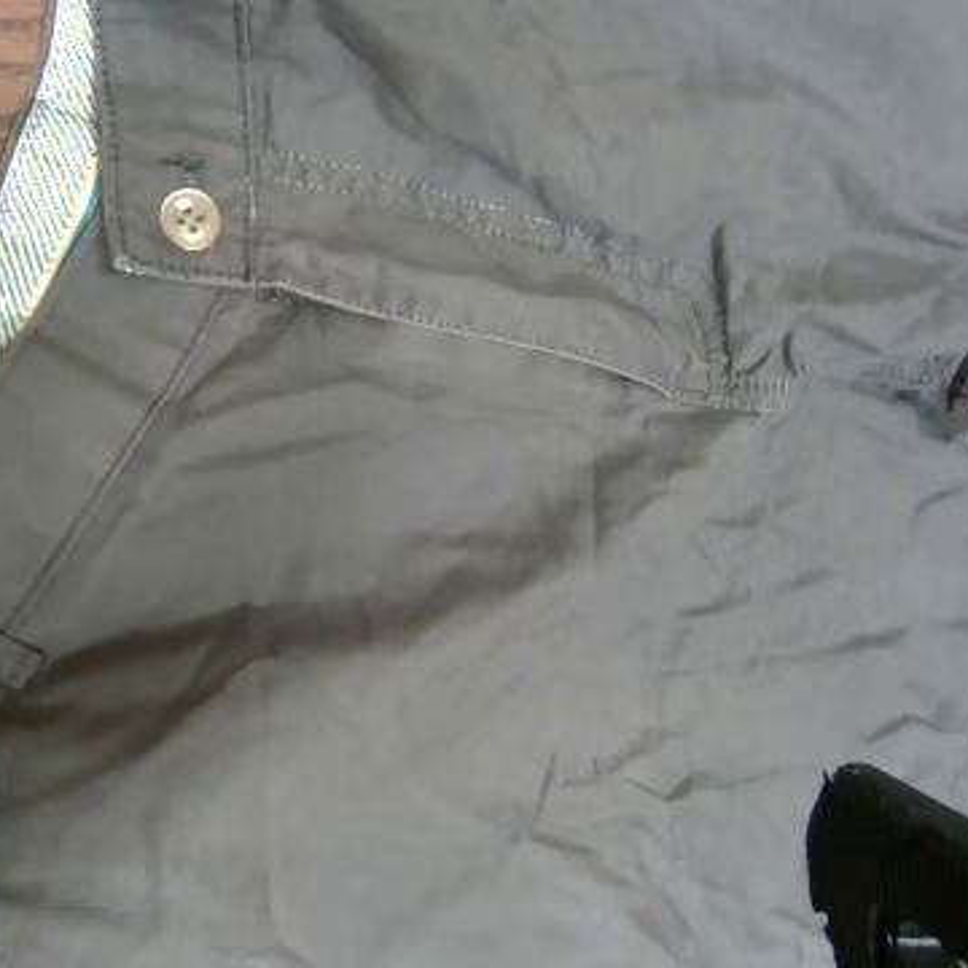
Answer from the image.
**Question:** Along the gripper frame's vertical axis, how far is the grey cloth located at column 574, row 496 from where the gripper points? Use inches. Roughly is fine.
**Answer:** Down 2 in

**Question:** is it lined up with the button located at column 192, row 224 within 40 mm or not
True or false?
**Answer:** False

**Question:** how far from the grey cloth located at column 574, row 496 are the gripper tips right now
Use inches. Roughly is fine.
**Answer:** Roughly 8 in

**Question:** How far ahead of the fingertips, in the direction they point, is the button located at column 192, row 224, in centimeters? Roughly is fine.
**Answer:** Roughly 17 cm

